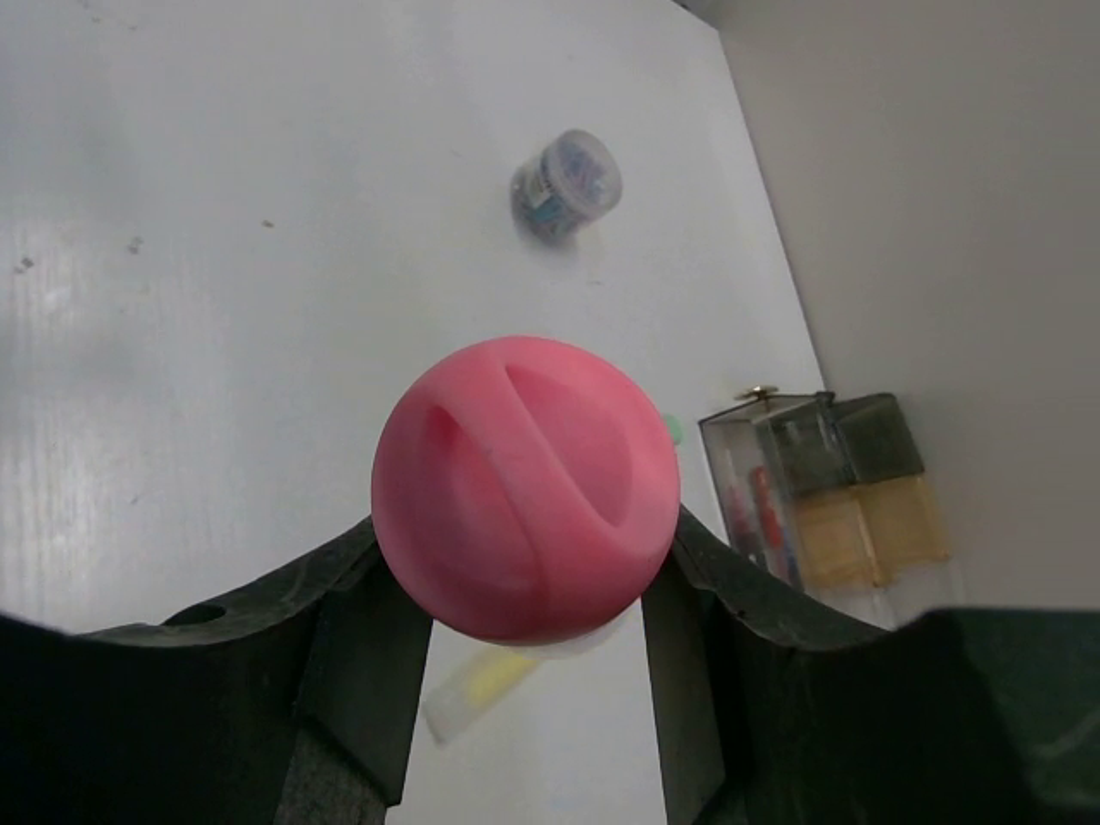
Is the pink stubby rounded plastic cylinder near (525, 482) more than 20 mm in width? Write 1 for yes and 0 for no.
1
